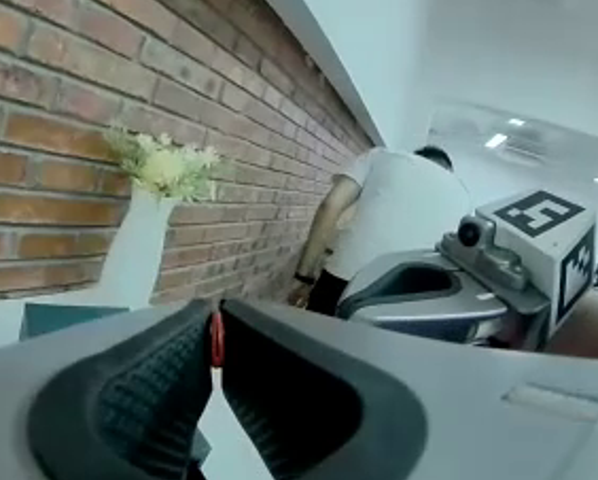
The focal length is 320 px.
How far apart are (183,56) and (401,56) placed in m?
1.566

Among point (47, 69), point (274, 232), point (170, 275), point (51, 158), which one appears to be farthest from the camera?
point (274, 232)

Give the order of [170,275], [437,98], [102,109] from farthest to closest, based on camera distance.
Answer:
[437,98] → [170,275] → [102,109]

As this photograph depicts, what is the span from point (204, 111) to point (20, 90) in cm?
39.0

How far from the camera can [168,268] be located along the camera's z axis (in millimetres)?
747

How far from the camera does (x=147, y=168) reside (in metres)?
0.415

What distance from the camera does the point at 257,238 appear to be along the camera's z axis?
115.3 cm

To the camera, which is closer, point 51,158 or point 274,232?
point 51,158

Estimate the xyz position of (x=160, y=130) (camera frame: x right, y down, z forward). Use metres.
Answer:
(-0.252, -0.196, 0.525)

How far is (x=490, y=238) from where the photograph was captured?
9.51 inches

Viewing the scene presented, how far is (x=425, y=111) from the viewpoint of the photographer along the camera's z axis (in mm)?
3123

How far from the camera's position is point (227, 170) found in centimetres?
79.5

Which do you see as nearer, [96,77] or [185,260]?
[96,77]

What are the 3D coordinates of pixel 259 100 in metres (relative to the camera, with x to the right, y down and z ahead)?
(-0.093, -0.365, 0.792)

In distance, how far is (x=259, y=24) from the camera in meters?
0.647

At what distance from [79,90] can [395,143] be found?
239.8 cm

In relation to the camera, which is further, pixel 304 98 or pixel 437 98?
pixel 437 98

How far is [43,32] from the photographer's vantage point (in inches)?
10.10

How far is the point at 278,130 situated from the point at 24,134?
76.2 cm

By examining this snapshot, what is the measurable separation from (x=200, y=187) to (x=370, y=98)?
107.6 cm

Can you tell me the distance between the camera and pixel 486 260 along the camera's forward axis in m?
0.233

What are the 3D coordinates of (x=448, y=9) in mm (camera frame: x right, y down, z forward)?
(1304, -1691, 2116)

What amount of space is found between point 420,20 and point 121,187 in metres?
2.393
